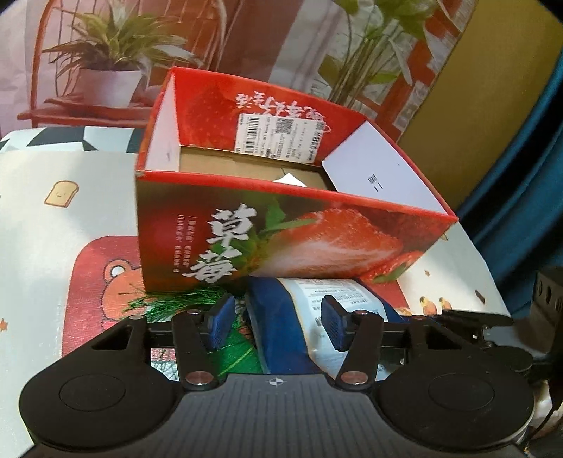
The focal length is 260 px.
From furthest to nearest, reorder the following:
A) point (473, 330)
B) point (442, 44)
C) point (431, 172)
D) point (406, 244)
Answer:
point (431, 172), point (442, 44), point (406, 244), point (473, 330)

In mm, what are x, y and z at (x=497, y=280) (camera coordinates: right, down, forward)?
(517, 104, 439)

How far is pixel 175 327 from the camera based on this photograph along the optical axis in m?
0.084

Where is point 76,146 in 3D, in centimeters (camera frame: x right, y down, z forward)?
(-29.5, -13.2, 28.3)

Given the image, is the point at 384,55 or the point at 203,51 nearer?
the point at 203,51

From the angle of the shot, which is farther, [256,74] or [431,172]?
[431,172]

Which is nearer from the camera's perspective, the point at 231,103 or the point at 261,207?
the point at 261,207

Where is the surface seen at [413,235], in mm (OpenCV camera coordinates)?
(135, 0, 232)

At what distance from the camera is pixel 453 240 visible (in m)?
0.476

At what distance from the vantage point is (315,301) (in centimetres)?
19.4

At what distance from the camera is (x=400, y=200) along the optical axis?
0.295 meters

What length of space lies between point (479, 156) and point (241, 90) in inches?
26.71

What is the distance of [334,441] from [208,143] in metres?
0.360

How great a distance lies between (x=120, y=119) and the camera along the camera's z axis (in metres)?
0.436

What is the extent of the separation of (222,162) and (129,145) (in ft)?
0.480

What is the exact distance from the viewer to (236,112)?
0.315 meters

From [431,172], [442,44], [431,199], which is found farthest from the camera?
[431,172]

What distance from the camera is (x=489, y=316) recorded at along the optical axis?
0.192m

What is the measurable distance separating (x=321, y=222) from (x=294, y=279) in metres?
0.063

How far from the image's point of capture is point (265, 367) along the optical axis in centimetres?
13.6

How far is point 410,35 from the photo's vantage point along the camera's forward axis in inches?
15.47

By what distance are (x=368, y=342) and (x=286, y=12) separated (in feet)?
1.714

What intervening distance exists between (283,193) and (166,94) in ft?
0.514
